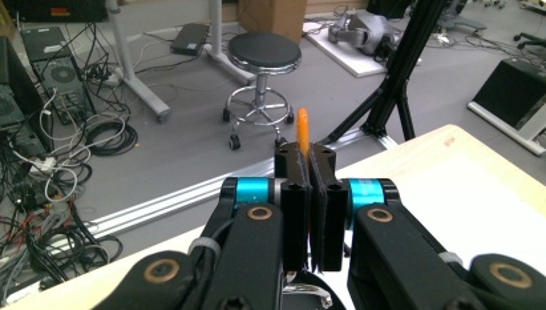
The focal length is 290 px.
If you measured from the camera, would the spot at column 363, row 45 or the spot at column 342, row 225 be closer?
the spot at column 342, row 225

the depth at the spot at column 83, row 12?
7 feet

What distance is the spot at column 411, row 39 from the camera at?
4 feet

Depth order question: does the spot at column 23, row 17 come after the spot at column 516, row 13 going away from the camera? Yes or no?
no

